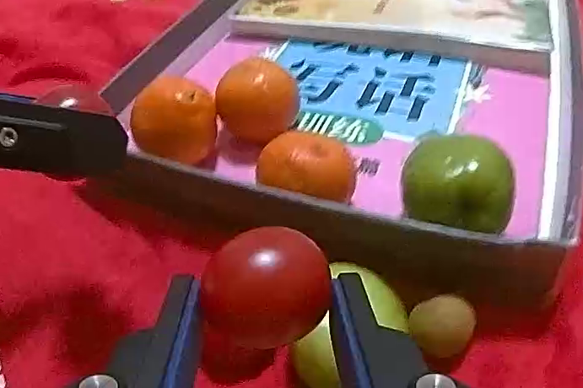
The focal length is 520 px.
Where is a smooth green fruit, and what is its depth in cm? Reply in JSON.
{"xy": [455, 179], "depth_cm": 16.2}
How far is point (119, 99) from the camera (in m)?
0.268
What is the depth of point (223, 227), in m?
0.218
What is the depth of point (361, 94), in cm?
26.8
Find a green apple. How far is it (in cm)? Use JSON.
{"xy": [315, 362], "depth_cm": 14.9}
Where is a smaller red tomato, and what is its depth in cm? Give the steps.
Location: (267, 282)
Opposite edges: (201, 288), (331, 288)
Size in the image = 331 - 201 = 130 px
True size ≈ 2.9 cm
Distance from the camera = focal length × true size / size in the image = 520 × 2.9 / 130 = 11.6 cm
